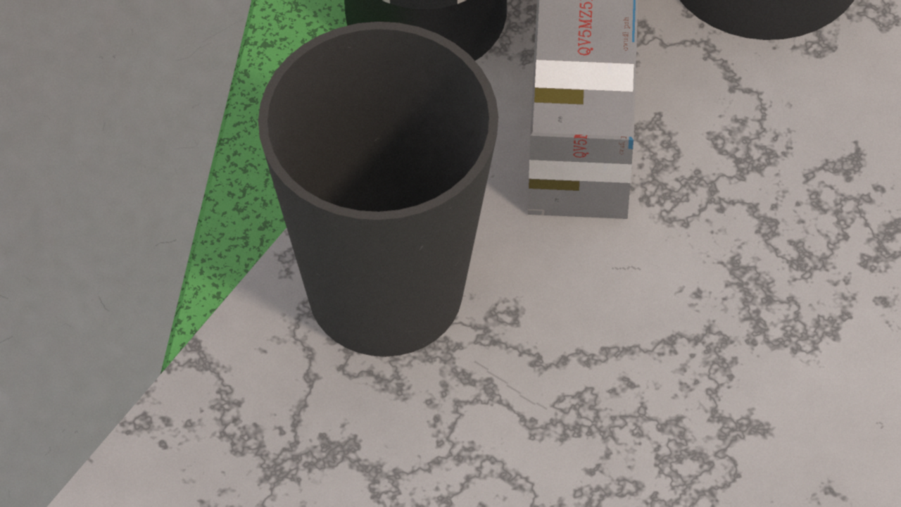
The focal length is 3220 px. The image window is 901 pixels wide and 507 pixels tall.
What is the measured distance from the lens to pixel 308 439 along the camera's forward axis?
1091 millimetres

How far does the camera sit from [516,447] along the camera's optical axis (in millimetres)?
1089

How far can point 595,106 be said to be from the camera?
3.615ft

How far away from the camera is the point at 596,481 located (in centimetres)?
108.2

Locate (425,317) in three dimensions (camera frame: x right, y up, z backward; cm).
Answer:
(-0.8, -2.2, -108.9)

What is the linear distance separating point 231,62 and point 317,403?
88.8 centimetres

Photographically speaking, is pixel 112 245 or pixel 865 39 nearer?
pixel 865 39

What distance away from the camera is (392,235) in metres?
1.025

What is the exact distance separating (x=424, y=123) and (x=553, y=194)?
0.066 m

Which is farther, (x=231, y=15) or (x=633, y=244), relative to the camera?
(x=231, y=15)

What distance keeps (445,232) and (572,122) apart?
0.275 ft

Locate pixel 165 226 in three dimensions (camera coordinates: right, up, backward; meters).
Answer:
(-0.168, 0.016, -1.902)

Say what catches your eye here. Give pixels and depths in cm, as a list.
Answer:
- cup [380, 154]: 110.2 cm

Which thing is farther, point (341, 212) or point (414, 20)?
point (414, 20)

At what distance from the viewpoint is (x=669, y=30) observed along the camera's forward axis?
3.878 ft

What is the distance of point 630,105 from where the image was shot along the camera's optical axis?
3.616ft

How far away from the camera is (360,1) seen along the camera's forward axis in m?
1.153

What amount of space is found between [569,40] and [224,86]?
2.816 feet
